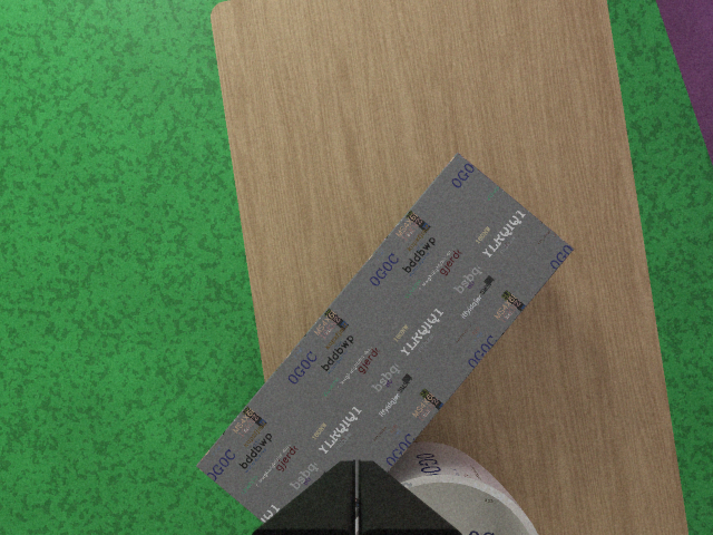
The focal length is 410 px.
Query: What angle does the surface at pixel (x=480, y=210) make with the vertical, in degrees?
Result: 90°.
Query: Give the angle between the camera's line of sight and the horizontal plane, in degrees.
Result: 90°.
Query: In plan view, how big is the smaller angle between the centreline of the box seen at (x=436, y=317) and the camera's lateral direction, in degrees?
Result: 50°.
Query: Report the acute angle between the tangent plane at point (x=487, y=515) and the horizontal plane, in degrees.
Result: 0°.
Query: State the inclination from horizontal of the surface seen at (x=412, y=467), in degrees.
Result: 87°.
